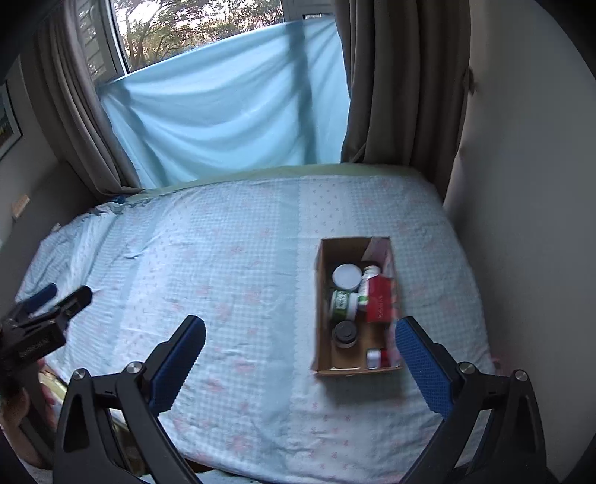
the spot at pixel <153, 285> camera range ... 64 cm
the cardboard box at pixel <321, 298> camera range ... 47 cm
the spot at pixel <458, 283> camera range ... 50 cm
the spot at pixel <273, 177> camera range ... 83 cm
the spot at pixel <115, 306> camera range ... 61 cm
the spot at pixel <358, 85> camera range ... 62 cm
